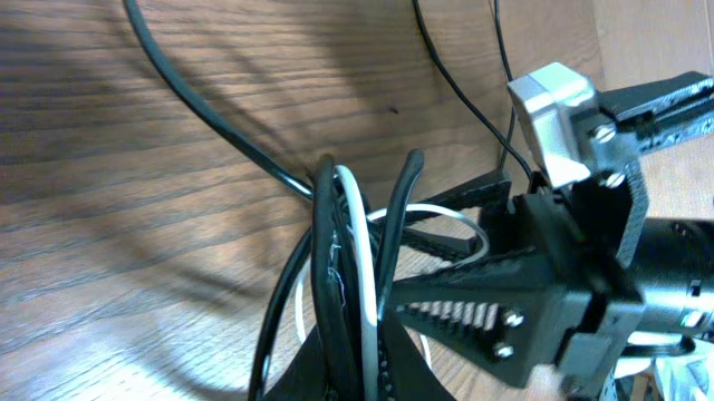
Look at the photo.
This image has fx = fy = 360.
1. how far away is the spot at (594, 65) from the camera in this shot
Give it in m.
about 0.727 meters
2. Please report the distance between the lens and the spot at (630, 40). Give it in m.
about 0.736 meters
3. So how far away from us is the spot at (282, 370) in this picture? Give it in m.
about 0.187 meters
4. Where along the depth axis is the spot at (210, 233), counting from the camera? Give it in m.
about 0.167 meters
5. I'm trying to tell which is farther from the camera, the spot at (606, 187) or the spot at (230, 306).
the spot at (230, 306)
